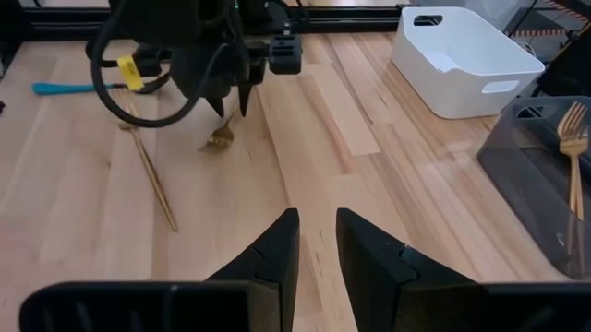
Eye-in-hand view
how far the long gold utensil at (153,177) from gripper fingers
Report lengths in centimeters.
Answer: That's about 26.4 centimeters.
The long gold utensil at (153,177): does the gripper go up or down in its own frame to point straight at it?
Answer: Go down.
